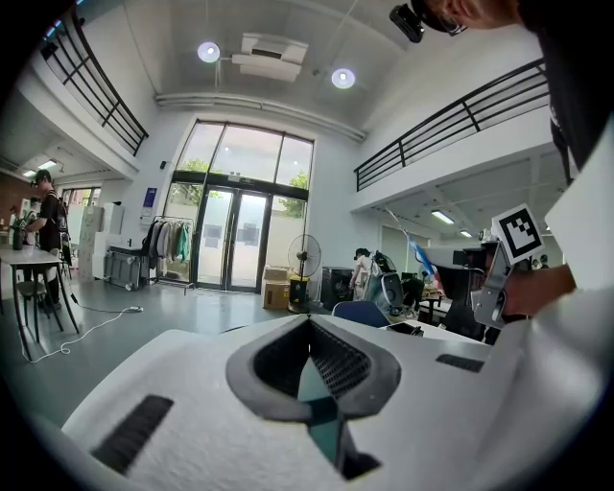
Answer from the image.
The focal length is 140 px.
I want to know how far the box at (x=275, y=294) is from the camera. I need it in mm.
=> roughly 2658 mm
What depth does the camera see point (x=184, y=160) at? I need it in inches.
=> roughly 110.0 in
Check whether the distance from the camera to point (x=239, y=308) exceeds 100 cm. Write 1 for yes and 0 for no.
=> 1
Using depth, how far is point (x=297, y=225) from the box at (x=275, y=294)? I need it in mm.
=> roughly 1866 mm
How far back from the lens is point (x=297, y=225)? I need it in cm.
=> roughly 377.3 cm
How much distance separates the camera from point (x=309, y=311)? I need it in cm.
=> roughly 264.1 cm
